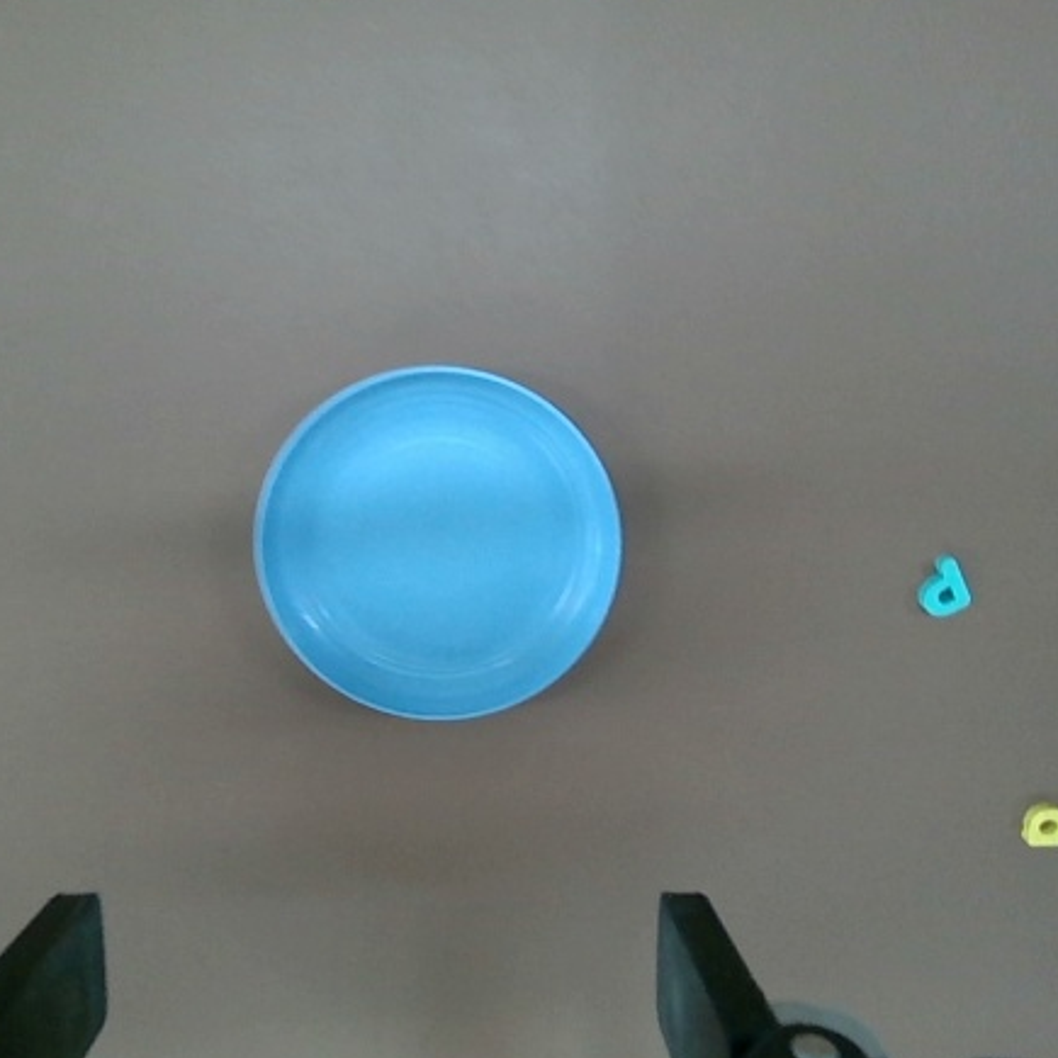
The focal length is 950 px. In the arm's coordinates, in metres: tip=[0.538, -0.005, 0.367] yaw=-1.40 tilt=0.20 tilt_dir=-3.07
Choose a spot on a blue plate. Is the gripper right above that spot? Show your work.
Blue plate: pixel (439, 511)
Spot straight below the gripper: (435, 479)
Offset right in the picture ~ 0.001 m
Offset up in the picture ~ -0.017 m
Picture right, in the arm's axes = (cos(yaw), sin(yaw)) = (cos(-1.40), sin(-1.40)) = (0.170, -0.985)
Picture up, in the arm's axes = (-sin(yaw), cos(yaw)) = (0.985, 0.170)
Move = offset right * picture right + offset up * picture up = 0.001 * (0.170, -0.985) + (-0.017) * (0.985, 0.170) = (-0.017, -0.004) m
Goal = tip + move = (0.538, -0.005) + (-0.017, -0.004) = (0.521, -0.009) m
Distance to move = sqrt((-0.017)**2 + (-0.004)**2) = 0.017 m
Lined up (within 0.02 m)? 0.017 < 0.02, so yes
